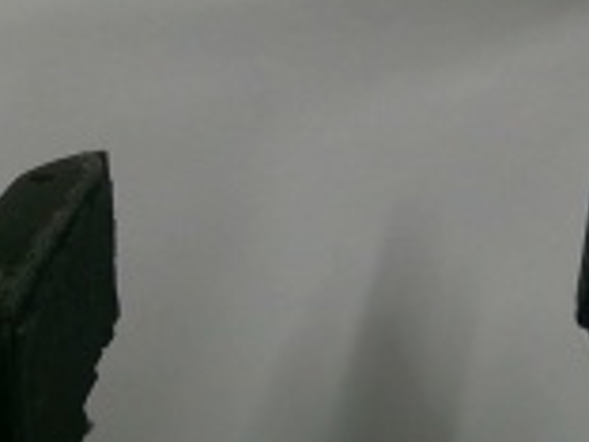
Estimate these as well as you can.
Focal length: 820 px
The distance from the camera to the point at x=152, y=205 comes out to 17.0 centimeters.
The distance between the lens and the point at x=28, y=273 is 7.3 centimeters.
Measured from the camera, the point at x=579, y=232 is 17.3 centimeters away.
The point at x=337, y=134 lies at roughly 18.5 centimeters from the camera.
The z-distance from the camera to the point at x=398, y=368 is 15.2 centimeters.
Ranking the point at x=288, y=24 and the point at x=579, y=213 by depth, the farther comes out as the point at x=288, y=24.
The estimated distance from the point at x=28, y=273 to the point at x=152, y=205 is 9.7 centimeters.
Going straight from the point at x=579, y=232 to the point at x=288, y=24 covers 8.6 centimeters.
